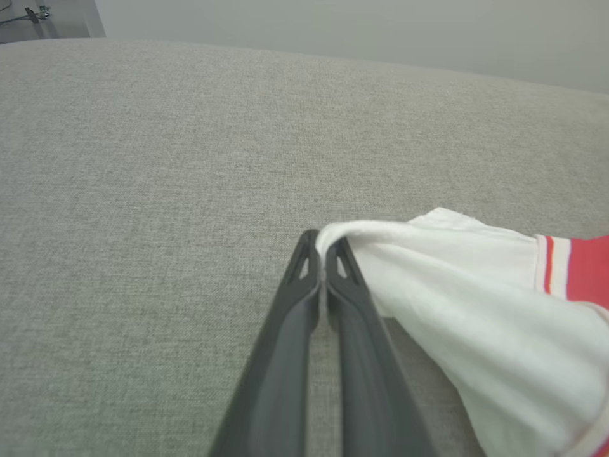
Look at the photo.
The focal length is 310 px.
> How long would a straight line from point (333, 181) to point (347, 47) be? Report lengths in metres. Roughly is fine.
0.44 m
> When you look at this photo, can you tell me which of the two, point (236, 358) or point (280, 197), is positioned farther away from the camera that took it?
point (280, 197)
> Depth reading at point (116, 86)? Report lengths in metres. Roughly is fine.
0.23 m
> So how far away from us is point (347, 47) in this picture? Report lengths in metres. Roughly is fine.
0.51 m
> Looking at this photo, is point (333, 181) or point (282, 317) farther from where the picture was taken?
point (333, 181)
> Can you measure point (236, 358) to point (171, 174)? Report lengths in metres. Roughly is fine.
0.11 m
